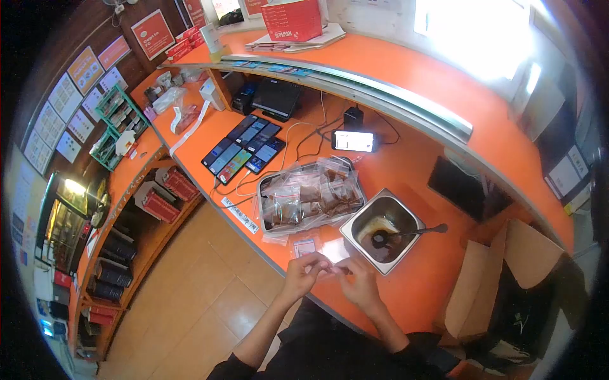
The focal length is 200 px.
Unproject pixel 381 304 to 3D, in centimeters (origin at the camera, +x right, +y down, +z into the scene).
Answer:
(14.6, 21.6, 32.7)

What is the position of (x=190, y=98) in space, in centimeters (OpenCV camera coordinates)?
(-98.3, -82.2, 126.9)

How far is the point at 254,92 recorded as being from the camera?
2.651ft

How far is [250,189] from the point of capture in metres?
0.660

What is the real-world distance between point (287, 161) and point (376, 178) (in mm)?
311

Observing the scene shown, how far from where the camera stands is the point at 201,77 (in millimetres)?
1148

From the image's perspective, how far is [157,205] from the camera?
4.339ft

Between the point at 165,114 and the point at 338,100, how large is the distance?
132.8 centimetres

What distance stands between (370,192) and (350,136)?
0.215 metres

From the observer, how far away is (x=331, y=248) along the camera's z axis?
1.722 feet

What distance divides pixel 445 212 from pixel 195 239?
1832mm

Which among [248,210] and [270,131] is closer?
[248,210]

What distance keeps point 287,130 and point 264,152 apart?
13.2cm

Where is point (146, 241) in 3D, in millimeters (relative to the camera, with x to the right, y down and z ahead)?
(-1587, 442, 1383)

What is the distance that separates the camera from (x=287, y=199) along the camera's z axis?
1.782ft

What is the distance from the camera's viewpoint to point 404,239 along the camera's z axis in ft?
1.647

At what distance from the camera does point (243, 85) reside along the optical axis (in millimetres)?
810

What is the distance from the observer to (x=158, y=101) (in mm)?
1183

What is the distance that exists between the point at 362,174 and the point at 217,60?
0.754 m
